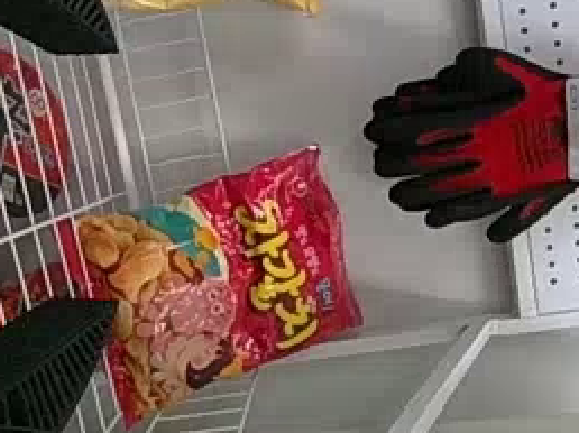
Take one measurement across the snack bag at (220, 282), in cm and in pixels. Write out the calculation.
Actual size: about 15.4 cm
Opposite edges: (192, 191), (248, 371)
Apparent size = sqrt((248 - 192)^2 + (371 - 191)^2) = 189 px
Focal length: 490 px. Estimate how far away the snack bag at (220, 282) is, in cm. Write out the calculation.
Distance = focal length * actual size / apparent size = 490 * 15.4 / 189 = 39.9 cm
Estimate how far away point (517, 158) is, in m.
0.36
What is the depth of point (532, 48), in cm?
41.7
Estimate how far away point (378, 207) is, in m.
0.47
